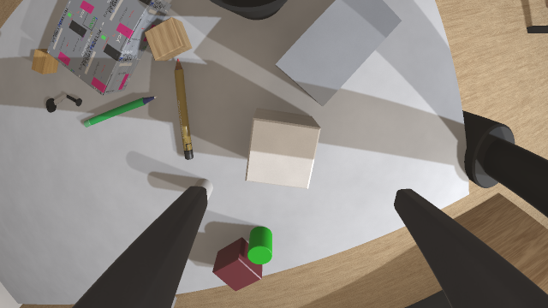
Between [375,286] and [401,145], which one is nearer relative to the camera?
[401,145]

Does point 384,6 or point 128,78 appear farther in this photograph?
point 128,78

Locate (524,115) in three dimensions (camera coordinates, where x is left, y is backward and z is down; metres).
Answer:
(-1.614, -1.129, -0.246)

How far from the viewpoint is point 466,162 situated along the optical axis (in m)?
0.273

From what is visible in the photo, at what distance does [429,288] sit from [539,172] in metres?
1.934

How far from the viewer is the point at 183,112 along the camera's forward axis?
24.9cm

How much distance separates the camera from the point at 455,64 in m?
1.055

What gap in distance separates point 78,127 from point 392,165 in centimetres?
38.1

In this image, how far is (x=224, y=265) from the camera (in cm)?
27.3

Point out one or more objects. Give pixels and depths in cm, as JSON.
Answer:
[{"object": "box", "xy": [104, 39], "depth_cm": 19.1}, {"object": "cylinder", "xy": [260, 245], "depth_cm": 26.6}, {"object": "pen", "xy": [183, 110], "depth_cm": 24.9}, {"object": "block", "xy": [282, 148], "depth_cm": 21.3}, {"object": "cube", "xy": [168, 39], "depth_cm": 20.6}]

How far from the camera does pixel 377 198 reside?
0.956 feet

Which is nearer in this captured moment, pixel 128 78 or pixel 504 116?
pixel 128 78

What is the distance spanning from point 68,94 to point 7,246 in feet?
1.494

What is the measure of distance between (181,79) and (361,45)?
16.9 centimetres

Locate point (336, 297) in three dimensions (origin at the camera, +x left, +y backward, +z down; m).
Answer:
(-0.417, -1.527, 0.951)

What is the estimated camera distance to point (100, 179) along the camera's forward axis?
0.929 feet

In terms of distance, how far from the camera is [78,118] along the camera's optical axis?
0.844 ft

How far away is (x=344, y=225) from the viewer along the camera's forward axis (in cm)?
30.3
